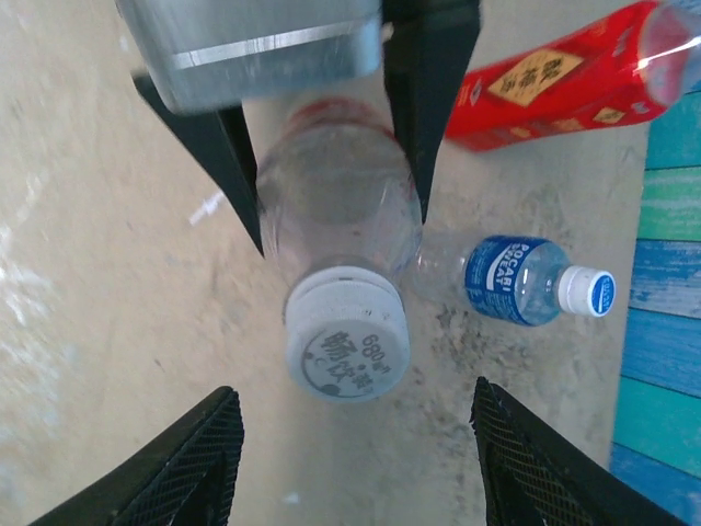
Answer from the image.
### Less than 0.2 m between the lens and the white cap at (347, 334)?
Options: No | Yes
Yes

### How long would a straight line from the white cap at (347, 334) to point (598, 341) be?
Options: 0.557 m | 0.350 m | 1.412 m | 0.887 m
0.557 m

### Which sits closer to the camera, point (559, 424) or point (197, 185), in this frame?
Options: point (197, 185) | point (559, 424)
point (197, 185)

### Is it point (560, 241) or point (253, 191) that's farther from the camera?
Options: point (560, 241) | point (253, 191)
point (560, 241)

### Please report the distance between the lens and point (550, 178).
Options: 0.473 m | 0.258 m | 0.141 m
0.473 m

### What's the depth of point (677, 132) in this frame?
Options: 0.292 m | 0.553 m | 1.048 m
0.553 m

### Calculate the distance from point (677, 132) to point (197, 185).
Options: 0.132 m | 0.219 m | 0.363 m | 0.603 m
0.603 m

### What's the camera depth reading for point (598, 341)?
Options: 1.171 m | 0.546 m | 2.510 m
0.546 m

